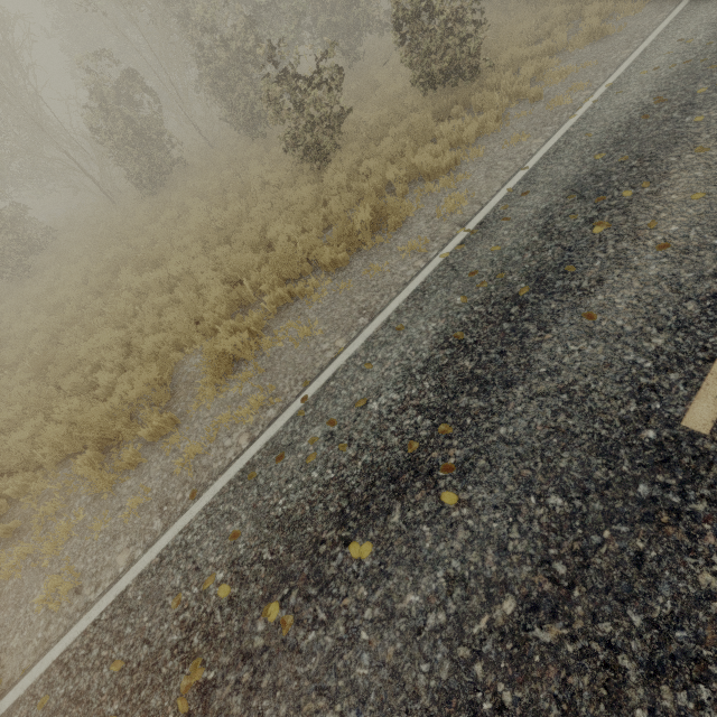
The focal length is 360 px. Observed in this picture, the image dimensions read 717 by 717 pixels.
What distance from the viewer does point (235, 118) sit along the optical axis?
15.1m

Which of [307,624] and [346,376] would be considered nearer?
[307,624]

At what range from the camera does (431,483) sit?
134 inches

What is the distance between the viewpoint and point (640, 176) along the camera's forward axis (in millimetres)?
5102

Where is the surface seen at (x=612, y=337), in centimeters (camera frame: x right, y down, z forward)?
(260, -21, 367)

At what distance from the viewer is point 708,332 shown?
334 centimetres

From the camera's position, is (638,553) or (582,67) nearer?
(638,553)

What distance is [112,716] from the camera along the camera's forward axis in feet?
10.4

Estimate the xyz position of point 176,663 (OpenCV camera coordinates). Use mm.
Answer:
(-1660, 2784, 3270)

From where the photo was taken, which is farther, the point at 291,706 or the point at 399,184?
the point at 399,184

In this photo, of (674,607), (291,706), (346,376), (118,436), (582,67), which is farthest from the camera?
(582,67)

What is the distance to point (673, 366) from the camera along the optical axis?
10.7 feet

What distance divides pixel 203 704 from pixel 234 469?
7.12ft

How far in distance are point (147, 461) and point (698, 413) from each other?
262 inches

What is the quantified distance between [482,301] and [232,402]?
4010mm

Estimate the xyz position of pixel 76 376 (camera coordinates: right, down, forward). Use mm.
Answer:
(-6073, 398, 7727)

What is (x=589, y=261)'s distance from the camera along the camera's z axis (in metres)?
4.44

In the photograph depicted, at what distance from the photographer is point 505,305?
14.8 feet

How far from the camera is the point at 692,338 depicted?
3.35m

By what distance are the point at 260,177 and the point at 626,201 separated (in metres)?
11.8

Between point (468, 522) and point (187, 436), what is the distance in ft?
14.3

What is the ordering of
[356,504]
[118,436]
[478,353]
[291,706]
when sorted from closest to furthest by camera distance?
[291,706] < [356,504] < [478,353] < [118,436]

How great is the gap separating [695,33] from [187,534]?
1280 cm
